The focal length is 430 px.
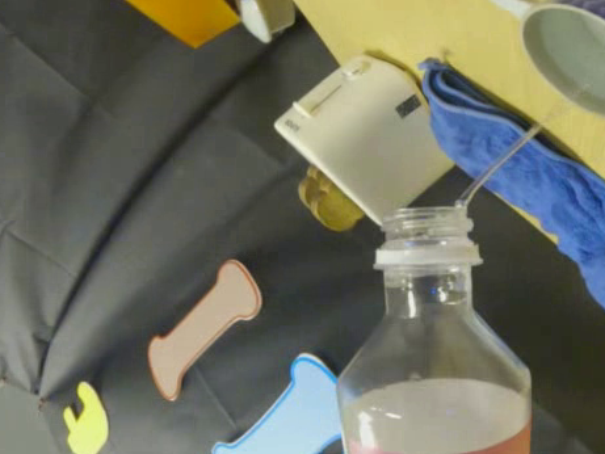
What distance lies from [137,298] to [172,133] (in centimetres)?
31.0

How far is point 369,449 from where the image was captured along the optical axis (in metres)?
0.10

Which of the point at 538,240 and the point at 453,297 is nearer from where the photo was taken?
the point at 453,297

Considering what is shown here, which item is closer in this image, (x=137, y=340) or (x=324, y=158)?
(x=324, y=158)

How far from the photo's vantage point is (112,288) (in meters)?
0.70

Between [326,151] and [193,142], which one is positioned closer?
[326,151]

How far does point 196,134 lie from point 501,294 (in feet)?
1.78

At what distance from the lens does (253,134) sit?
0.66m

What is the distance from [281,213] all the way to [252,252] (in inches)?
3.06

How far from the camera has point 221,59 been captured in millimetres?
670

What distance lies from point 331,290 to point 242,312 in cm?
14.0

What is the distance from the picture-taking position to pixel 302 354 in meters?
0.55

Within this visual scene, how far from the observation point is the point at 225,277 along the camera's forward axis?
2.063 feet

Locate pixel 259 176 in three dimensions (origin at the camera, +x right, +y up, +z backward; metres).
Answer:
(-0.069, 0.089, -0.646)

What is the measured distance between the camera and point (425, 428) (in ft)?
0.30

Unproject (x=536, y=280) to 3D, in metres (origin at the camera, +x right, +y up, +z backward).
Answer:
(0.288, -0.069, -0.458)

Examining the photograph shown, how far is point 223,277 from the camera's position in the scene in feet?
2.07
